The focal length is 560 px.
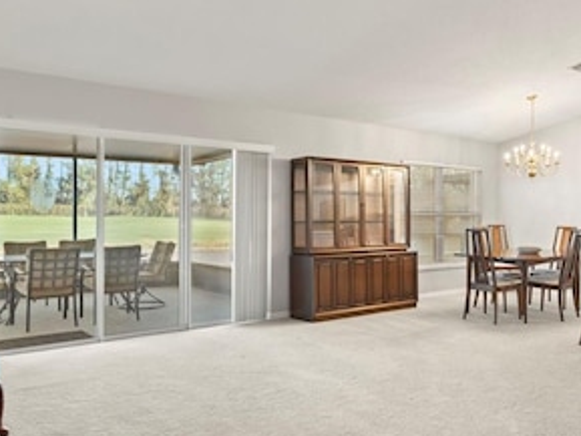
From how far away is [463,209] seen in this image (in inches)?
340

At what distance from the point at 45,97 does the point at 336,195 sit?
323cm

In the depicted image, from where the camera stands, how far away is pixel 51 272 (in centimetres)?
527

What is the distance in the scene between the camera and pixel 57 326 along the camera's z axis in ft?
17.8

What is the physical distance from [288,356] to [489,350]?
175cm

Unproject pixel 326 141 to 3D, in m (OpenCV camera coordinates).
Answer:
(0.48, -0.95, 6.98)

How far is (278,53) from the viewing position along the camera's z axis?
4.99 metres

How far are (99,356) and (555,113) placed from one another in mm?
6611

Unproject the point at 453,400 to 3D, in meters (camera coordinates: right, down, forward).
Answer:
(1.07, 1.18, 3.56)

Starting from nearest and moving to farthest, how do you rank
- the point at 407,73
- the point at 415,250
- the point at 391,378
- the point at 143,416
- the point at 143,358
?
the point at 143,416 → the point at 391,378 → the point at 143,358 → the point at 407,73 → the point at 415,250

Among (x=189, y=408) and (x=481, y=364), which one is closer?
(x=189, y=408)

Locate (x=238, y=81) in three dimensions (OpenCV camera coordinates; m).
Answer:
(-0.48, -1.33, 5.56)

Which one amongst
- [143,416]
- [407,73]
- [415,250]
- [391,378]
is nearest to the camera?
[143,416]

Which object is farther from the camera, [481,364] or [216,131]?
[216,131]

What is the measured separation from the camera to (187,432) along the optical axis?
125 inches

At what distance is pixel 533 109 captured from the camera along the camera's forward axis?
746 centimetres

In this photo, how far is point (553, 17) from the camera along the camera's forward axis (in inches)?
184

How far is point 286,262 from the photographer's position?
21.8ft

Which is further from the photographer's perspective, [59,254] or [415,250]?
[415,250]

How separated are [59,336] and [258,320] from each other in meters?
2.03

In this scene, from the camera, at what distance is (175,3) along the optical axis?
4.05m

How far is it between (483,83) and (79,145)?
4.28 m

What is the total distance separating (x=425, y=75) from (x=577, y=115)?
343 centimetres
